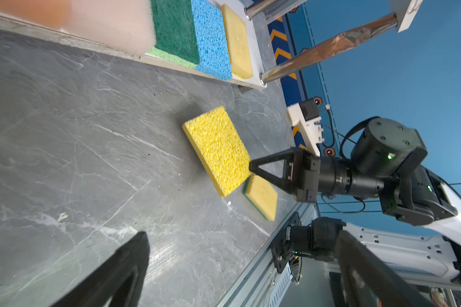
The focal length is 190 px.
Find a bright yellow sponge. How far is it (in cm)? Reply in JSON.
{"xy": [259, 191], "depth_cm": 43.8}
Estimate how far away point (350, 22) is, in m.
0.708
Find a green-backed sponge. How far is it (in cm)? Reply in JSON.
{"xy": [175, 48], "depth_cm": 23.0}
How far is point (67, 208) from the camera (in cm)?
18.6
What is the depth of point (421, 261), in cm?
38.2
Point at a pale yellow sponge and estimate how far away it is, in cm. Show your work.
Pixel: (211, 133)
Edge pixels: (201, 114), (240, 184)
Apparent size = sqrt((240 - 201)**2 + (184 - 114)**2) = 80 px
Actual size ~ 12.0 cm
Depth = focal length * actual size / apparent size = 190 * 12.0 / 80 = 28.5 cm
